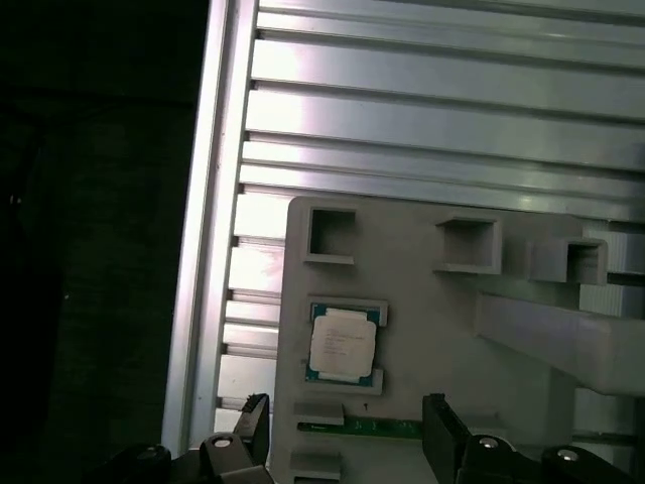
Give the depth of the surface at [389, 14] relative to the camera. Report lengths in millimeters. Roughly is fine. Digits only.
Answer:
303
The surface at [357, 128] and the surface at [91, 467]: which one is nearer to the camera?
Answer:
surface at [357, 128]
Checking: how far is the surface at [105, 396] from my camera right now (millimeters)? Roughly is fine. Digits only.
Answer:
1108
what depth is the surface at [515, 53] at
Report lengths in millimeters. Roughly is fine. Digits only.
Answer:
301
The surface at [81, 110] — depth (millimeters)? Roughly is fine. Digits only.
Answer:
1117
